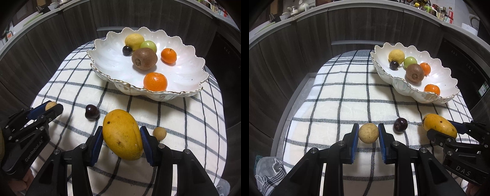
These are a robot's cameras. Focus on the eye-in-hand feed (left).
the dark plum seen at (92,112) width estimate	2.6 centimetres
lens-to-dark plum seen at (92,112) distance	15.3 centimetres
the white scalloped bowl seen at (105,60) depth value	21.3 centimetres
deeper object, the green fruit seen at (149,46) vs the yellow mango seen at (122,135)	the green fruit
